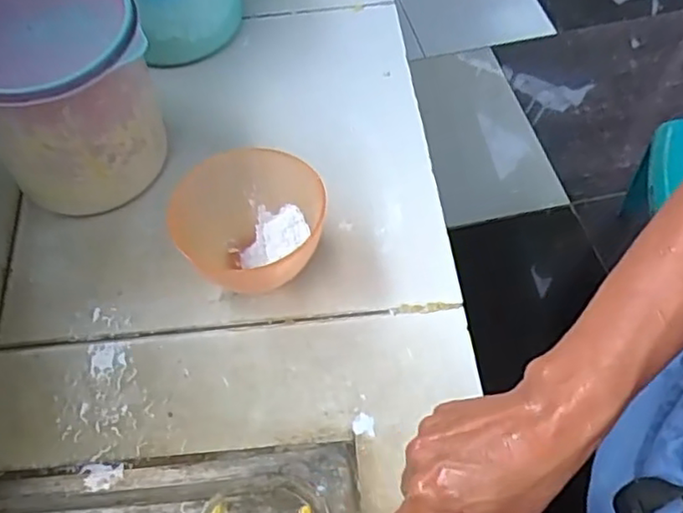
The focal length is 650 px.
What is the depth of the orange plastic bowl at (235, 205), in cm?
53.2
